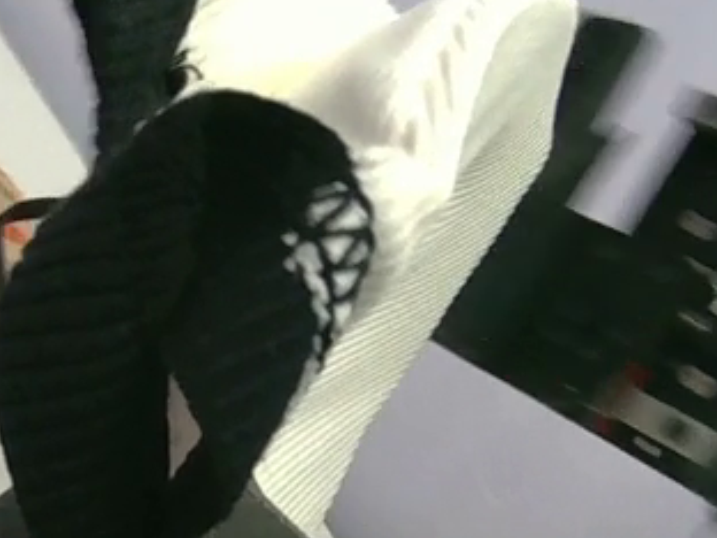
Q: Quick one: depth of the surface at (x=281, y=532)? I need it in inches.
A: 3.6 inches
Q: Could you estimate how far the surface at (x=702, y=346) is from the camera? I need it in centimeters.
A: 25.7 centimeters
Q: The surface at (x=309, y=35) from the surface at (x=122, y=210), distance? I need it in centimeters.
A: 5.8 centimeters
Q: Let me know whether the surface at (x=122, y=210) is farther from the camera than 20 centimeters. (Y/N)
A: N
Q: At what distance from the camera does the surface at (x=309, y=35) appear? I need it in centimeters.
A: 12.1 centimeters
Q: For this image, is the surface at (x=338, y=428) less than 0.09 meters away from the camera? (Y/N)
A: N
